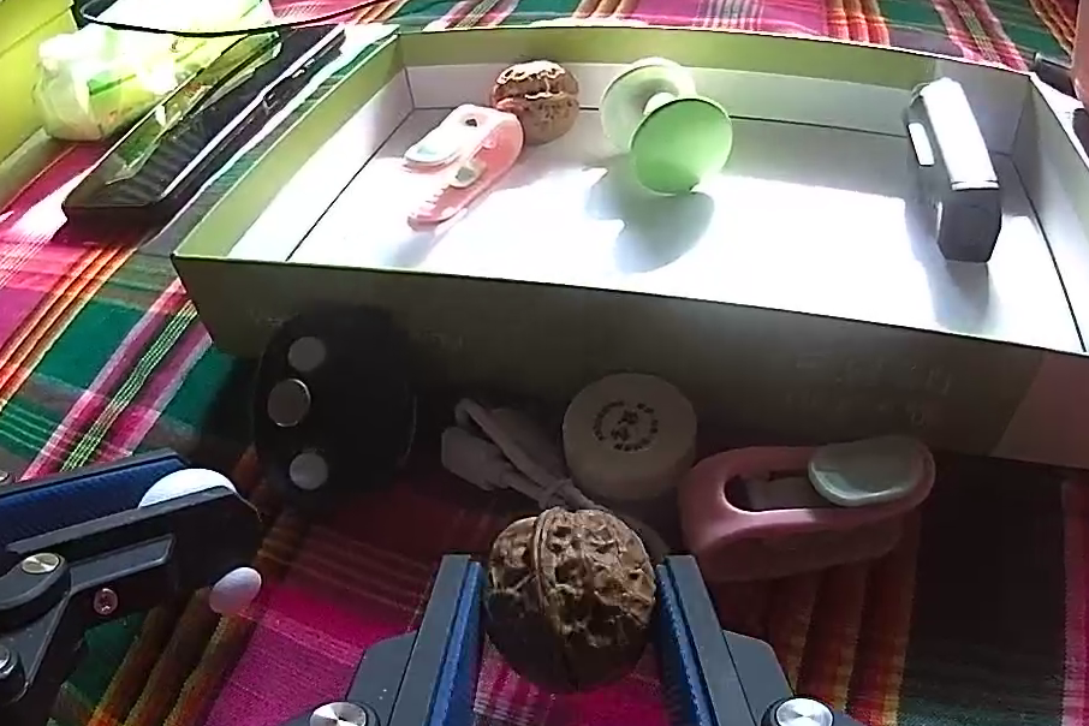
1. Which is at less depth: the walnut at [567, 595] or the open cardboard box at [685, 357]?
The walnut
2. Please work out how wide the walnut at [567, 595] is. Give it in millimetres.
27 millimetres
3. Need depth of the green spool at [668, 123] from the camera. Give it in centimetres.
20.8 centimetres
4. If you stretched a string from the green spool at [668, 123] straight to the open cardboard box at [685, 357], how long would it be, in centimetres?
9.5 centimetres
